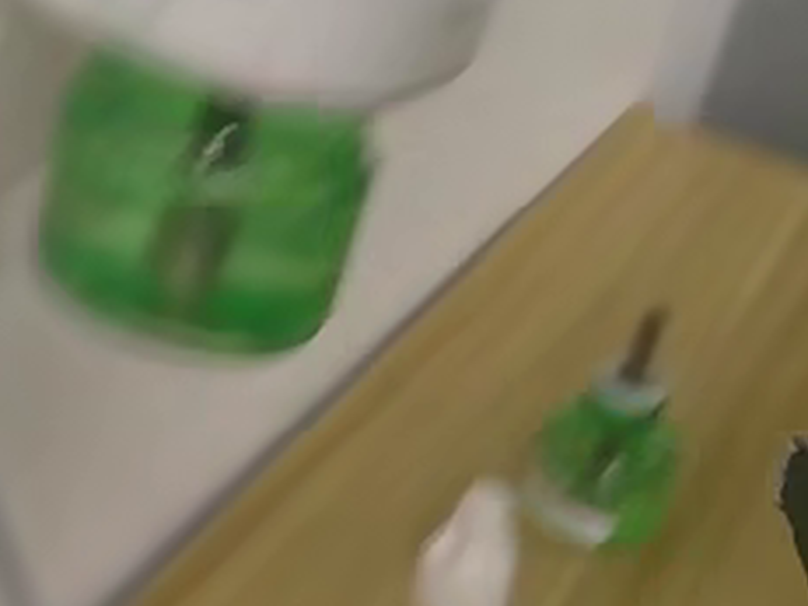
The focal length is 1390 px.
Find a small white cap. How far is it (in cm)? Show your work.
Location: (466, 569)
Endpoints: (425, 548), (514, 565)
Apparent size = sqrt((514 - 425)**2 + (565 - 548)**2) = 91 px
Real size ~ 2.6 cm
Depth = focal length * real size / apparent size = 1390 * 2.6 / 91 = 39.7 cm
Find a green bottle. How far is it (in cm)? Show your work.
Location: (606, 453)
Endpoints: (543, 429), (673, 429)
Apparent size = 673 - 543 = 130 px
Real size ~ 3.8 cm
Depth = focal length * real size / apparent size = 1390 * 3.8 / 130 = 40.6 cm
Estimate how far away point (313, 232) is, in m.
0.182
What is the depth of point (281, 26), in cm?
15.4
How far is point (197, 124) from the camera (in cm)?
17.0
